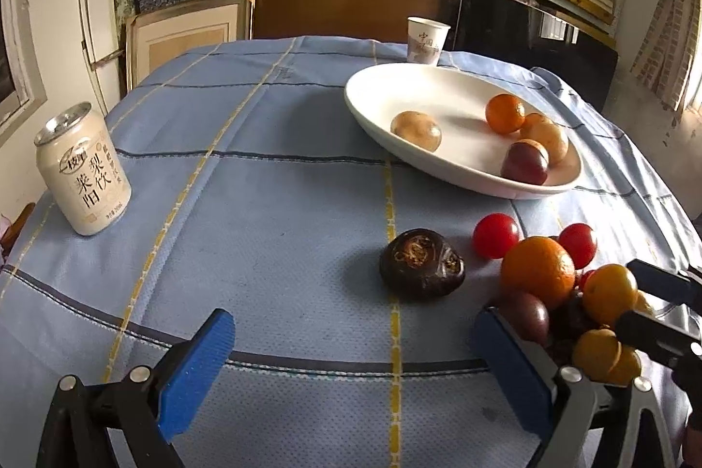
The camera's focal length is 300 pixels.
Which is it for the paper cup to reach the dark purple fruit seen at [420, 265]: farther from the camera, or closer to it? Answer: Closer
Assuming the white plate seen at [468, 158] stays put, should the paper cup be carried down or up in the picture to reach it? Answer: Down
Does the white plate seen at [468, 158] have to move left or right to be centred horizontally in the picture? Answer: Left
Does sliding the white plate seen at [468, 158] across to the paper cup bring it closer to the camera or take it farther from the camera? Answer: Farther
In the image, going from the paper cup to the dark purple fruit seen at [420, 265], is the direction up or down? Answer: Down
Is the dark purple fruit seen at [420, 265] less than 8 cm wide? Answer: Yes
